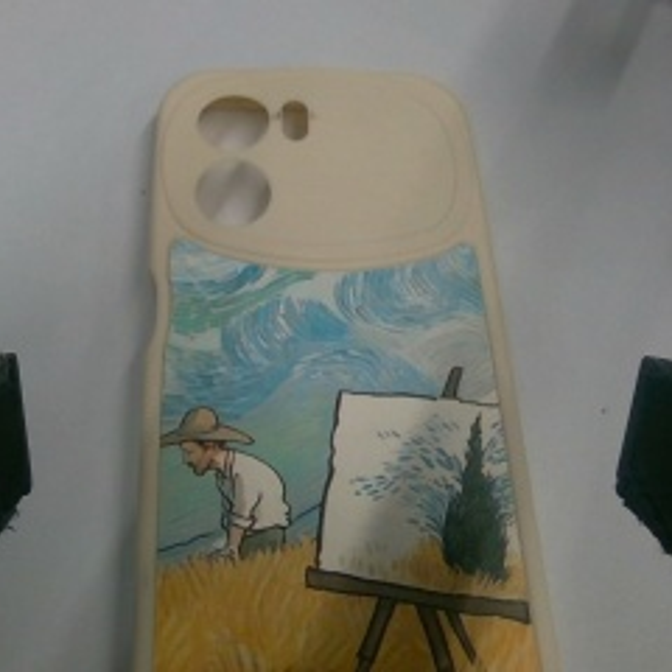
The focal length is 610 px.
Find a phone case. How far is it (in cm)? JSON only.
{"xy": [340, 555], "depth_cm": 11.8}
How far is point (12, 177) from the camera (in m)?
0.159
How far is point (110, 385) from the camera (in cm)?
14.1
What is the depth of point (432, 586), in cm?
11.7
